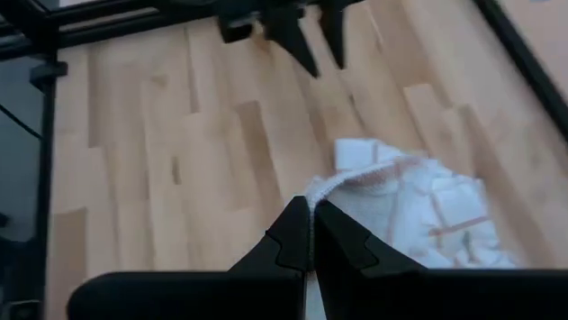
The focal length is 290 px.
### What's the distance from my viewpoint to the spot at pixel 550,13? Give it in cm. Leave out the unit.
49.6

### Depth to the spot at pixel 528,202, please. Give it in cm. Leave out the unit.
38.2

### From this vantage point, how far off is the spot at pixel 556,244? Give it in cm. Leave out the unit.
36.2

